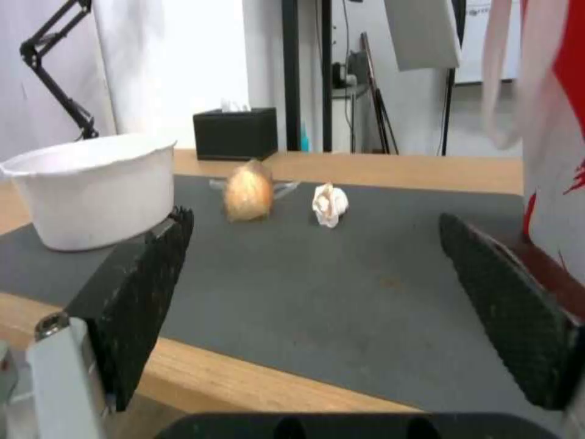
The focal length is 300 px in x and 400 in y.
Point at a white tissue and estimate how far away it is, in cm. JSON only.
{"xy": [329, 200], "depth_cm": 42.4}
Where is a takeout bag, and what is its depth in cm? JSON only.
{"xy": [549, 108], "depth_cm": 21.4}
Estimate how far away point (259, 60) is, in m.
0.949
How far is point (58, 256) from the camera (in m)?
0.398
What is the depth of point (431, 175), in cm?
60.4
